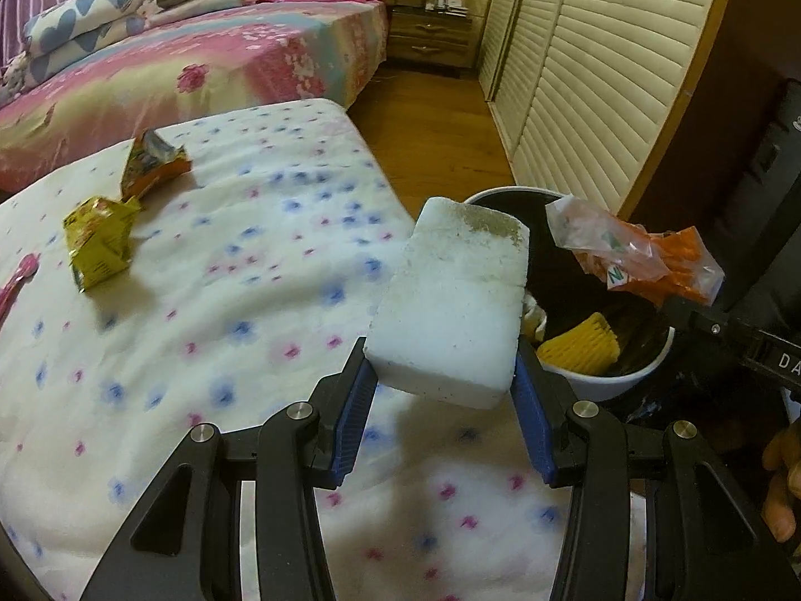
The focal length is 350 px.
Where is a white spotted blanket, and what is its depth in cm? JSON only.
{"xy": [241, 299], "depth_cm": 16.2}
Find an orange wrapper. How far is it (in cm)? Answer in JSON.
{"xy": [152, 164], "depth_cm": 18.9}
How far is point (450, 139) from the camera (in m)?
1.43
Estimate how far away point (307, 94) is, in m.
0.73
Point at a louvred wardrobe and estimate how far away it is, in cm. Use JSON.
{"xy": [605, 87], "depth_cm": 67.9}
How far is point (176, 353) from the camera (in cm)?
13.1
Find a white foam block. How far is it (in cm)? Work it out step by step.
Position in the image: (455, 299)
Opposite edges: (384, 285), (521, 319)
Span in pixels = √((521 − 384)² + (319 − 285)²) = 141 px
True span ≈ 4.7 cm
Distance = focal length × true span ÷ span in pixels = 350 × 4.7 ÷ 141 = 11.7 cm
